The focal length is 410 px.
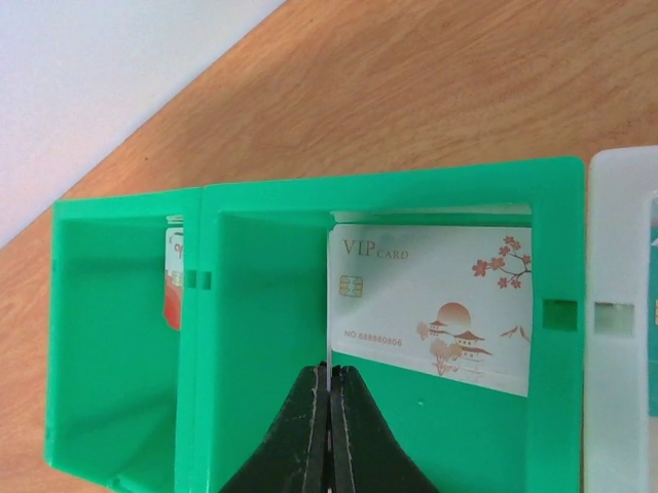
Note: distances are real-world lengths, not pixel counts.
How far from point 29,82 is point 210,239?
20.1 centimetres

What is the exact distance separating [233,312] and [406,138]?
4.37 inches

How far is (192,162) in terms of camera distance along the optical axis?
27.1 centimetres

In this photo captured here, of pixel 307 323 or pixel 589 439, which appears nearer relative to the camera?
pixel 589 439

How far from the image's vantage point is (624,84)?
0.144 m

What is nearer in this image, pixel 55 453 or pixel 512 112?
pixel 512 112

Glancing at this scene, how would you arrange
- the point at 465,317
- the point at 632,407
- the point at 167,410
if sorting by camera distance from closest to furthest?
1. the point at 632,407
2. the point at 465,317
3. the point at 167,410

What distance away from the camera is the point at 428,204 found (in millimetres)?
106

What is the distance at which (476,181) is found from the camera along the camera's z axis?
99mm

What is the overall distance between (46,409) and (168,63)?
21.9 centimetres

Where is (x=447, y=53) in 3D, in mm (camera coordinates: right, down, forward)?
(54, -85, 179)

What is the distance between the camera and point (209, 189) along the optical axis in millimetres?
149

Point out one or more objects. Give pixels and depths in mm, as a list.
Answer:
- green tray (123, 359): 238 mm

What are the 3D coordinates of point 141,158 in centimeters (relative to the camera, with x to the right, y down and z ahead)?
(-13.9, -6.4, 30.4)

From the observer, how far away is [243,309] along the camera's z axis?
15.5 cm

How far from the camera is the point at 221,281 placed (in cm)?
14.6

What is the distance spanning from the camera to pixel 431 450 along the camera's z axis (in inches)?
6.97

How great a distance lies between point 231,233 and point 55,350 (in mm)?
138
